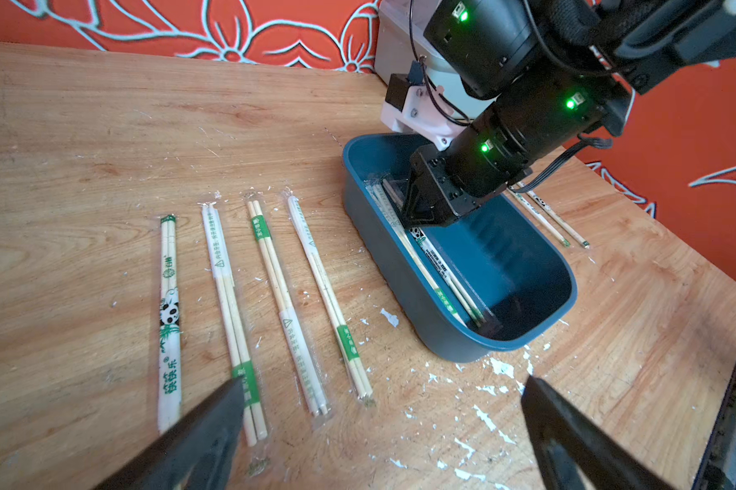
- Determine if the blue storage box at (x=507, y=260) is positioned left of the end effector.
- no
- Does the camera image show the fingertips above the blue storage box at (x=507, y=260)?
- no
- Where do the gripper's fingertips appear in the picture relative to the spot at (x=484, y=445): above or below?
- above
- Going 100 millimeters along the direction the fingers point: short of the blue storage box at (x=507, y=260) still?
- yes
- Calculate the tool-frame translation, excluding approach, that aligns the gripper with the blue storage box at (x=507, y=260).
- 144 millimeters to the right, then 79 millimeters down
